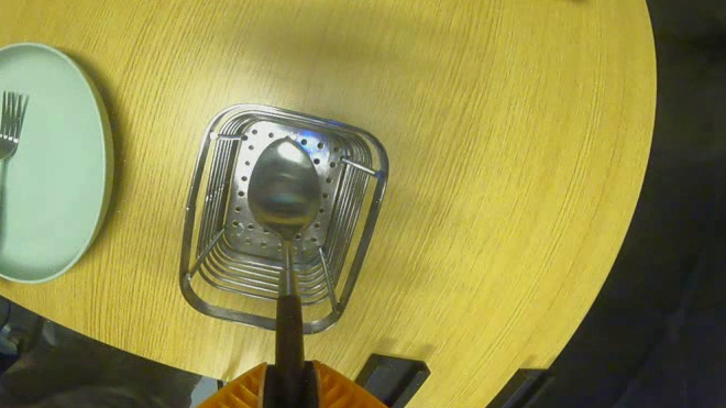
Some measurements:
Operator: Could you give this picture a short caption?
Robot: Gripper holding a spoon above a wire basket
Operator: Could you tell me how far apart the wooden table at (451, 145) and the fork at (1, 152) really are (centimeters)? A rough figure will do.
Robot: 35 centimetres
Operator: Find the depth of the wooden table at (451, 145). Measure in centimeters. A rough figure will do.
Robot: 25 centimetres
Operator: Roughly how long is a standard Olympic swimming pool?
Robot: 50 metres
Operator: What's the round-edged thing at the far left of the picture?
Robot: A pale green plate
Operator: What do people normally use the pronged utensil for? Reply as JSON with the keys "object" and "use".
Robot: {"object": "fork", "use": "picking up and eating food"}
